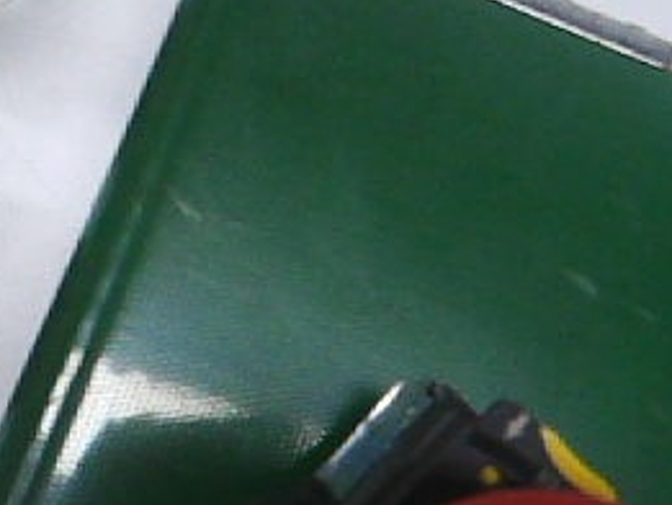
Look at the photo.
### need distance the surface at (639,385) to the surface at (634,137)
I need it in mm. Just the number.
41

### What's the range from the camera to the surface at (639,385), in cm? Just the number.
19.9

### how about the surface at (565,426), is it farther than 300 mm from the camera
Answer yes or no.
no

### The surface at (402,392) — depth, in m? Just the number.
0.195

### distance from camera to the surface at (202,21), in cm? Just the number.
20.6

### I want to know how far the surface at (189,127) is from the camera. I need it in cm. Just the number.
20.1

